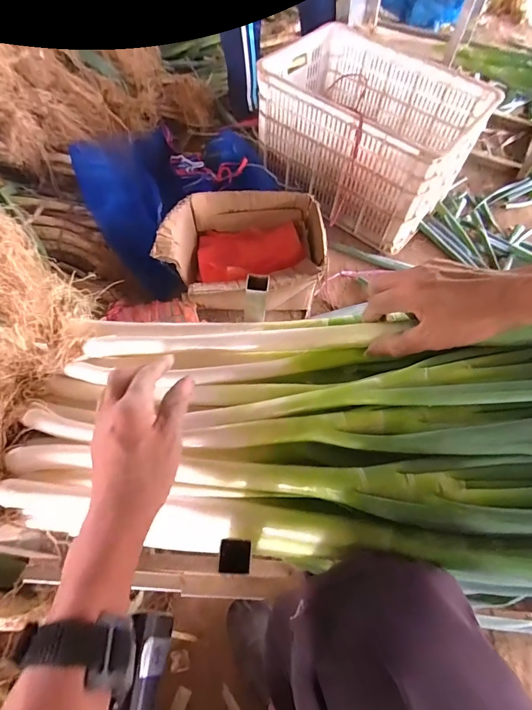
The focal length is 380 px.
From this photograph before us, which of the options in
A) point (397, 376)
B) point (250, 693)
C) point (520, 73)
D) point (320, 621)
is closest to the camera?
point (320, 621)

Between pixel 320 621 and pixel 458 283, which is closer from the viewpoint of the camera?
pixel 320 621

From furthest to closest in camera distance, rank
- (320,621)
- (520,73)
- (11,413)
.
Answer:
(520,73) > (11,413) > (320,621)

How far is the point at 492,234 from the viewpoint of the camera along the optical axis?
1237 millimetres

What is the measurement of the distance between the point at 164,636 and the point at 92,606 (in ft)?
0.25

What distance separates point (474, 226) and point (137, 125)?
44.49 inches

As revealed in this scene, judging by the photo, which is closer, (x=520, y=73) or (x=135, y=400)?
(x=135, y=400)

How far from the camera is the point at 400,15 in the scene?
2015 millimetres

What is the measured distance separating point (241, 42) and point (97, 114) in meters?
0.50

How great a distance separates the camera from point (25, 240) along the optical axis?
0.70 meters

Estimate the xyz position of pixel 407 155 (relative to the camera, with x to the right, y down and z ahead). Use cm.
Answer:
(32.8, -46.1, 88.0)

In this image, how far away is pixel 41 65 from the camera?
1.04 meters

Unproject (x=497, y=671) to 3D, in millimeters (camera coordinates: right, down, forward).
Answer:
(152, 208, 250)

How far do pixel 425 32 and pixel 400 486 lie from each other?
2.49 meters

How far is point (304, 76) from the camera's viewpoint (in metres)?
1.18

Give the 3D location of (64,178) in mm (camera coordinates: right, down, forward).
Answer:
(-590, -516, 1113)

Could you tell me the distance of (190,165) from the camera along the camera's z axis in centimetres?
115.8

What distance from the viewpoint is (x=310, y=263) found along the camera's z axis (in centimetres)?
87.3

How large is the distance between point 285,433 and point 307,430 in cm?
2.1

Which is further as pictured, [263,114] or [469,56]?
[469,56]

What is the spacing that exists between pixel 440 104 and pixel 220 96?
0.85 metres

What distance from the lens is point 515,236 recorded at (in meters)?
1.26

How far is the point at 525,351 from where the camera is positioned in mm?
350
